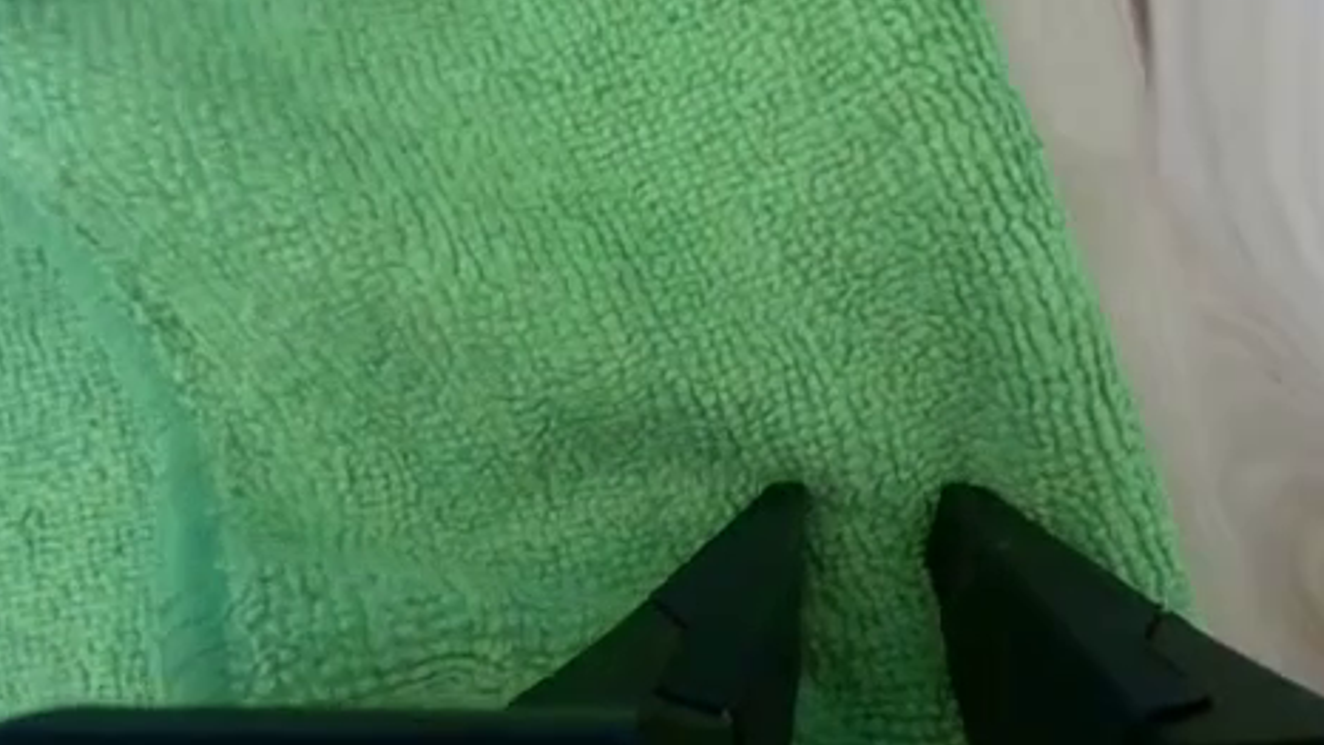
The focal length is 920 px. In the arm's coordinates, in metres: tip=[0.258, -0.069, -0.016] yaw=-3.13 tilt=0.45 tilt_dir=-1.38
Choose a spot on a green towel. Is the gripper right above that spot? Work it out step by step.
Green towel: pixel (865, 462)
Going straight down, the gripper lands at: (874, 540)
Gap right in the picture ≈ -0.001 m
Gap up in the picture ≈ 0.009 m
Picture right, in the arm's axes = (cos(yaw), sin(yaw)) = (cos(-3.13), sin(-3.13)) = (-1.000, -0.012)
Picture up, in the arm's axes = (-sin(yaw), cos(yaw)) = (0.012, -1.000)
Move = gap right × picture right + gap up × picture up = -0.001 × (-1.000, -0.012) + 0.009 × (0.012, -1.000) = (0.001, -0.009) m
Goal = tip + move = (0.258, -0.069) + (0.001, -0.009) = (0.259, -0.078) m
Length of the move = √(0.001² + (-0.009)²) = 0.009 m
Lined up (within 0.02 m)? 0.009 < 0.02, so yes
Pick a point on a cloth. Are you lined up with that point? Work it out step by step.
Cloth: pixel (583, 228)
Going straight down, the gripper lands at: (874, 540)
Gap right in the picture ≈ -0.033 m
Gap up in the picture ≈ 0.036 m
Picture right, in the arm's axes = (cos(yaw), sin(yaw)) = (cos(-3.13), sin(-3.13)) = (-1.000, -0.012)
Picture up, in the arm's axes = (-sin(yaw), cos(yaw)) = (0.012, -1.000)
Move = gap right × picture right + gap up × picture up = -0.033 × (-1.000, -0.012) + 0.036 × (0.012, -1.000) = (0.033, -0.036) m
Goal = tip + move = (0.258, -0.069) + (0.033, -0.036) = (0.291, -0.105) m
Length of the move = √(0.033² + (-0.036)²) = 0.049 m
Lined up (within 0.02 m)? 0.049 ≥ 0.02, so no
